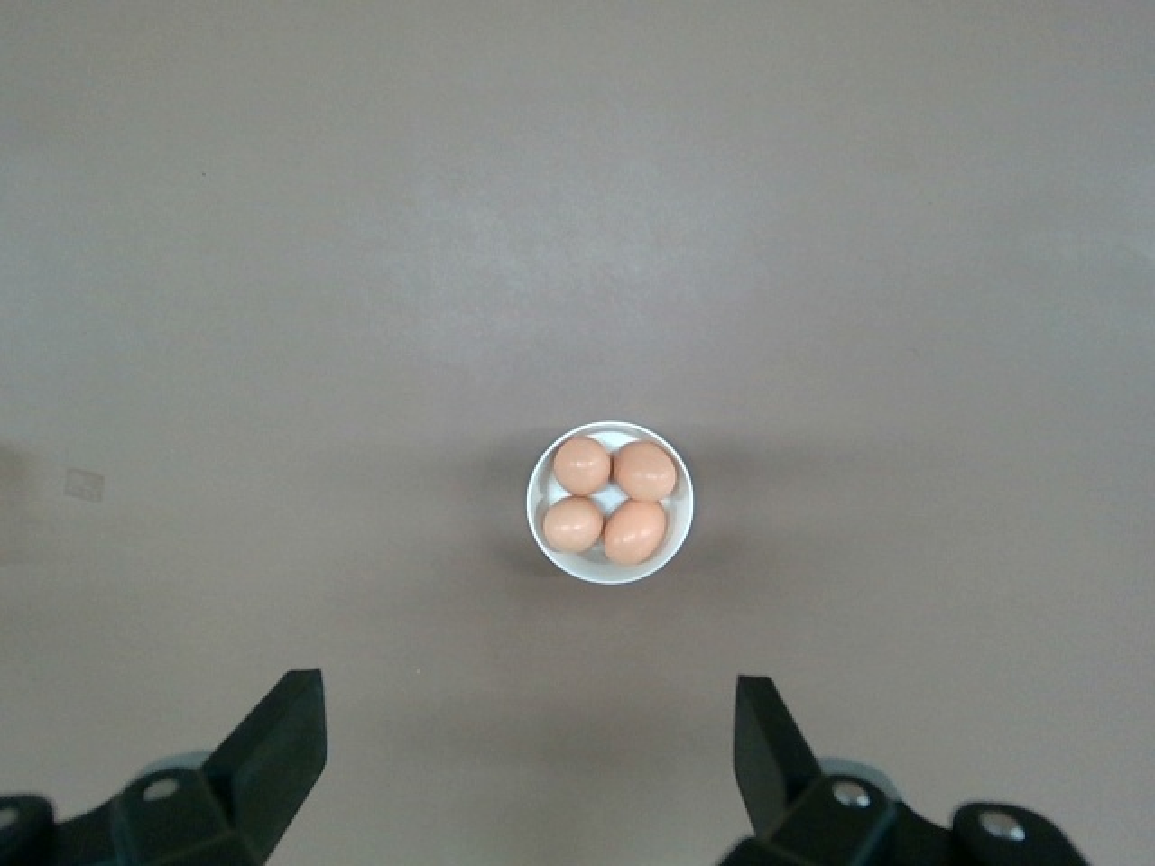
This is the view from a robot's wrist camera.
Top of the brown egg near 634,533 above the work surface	1.9 in
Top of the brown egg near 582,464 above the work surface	2.1 in
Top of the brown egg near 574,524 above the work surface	2.1 in
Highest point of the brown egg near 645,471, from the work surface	2.0 in
